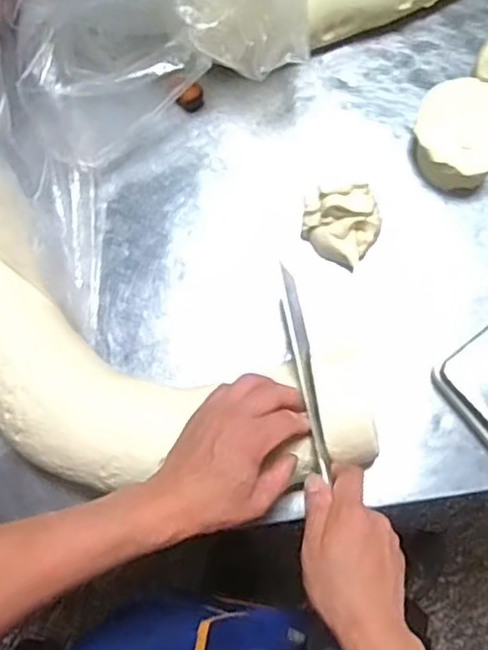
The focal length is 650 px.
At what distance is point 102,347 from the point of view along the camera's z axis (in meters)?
0.69

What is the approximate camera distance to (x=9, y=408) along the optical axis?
0.60m

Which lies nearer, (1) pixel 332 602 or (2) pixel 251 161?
(1) pixel 332 602

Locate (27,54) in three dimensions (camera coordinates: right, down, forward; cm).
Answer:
(-24.0, -30.0, 70.3)

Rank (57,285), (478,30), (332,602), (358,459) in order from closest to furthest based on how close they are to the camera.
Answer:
(332,602) → (358,459) → (57,285) → (478,30)

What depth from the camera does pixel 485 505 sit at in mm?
1415

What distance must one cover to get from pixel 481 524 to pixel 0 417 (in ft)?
3.74

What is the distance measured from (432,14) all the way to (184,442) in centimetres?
59.1

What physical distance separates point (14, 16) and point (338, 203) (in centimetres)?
39.3

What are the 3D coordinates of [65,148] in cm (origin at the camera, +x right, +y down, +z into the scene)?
(-20.4, -20.2, 72.5)

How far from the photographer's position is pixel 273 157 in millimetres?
744

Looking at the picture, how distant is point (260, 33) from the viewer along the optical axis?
0.64m

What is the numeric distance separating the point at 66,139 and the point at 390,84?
0.38 meters

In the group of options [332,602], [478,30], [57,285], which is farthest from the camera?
[478,30]

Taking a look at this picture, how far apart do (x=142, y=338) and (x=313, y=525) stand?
276 millimetres

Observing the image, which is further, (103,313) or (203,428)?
(103,313)

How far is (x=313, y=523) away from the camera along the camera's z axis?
523mm

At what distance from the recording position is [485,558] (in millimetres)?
1404

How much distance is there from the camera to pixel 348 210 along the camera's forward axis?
0.65 meters

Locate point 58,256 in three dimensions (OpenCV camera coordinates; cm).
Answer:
(-20.0, -7.4, 68.8)

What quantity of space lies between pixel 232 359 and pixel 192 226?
157 mm

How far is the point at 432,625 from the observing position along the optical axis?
1.38 m

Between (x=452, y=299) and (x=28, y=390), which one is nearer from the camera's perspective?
(x=28, y=390)
